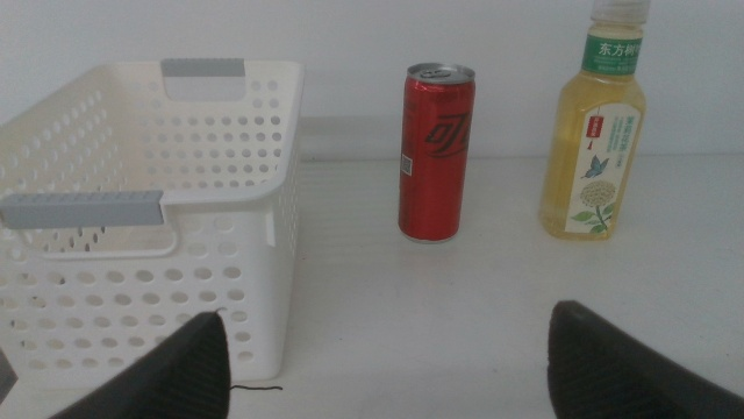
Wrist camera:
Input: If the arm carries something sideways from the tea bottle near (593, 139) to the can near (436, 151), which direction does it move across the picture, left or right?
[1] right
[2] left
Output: 2
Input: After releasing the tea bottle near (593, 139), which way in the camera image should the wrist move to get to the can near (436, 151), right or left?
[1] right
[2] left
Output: 2
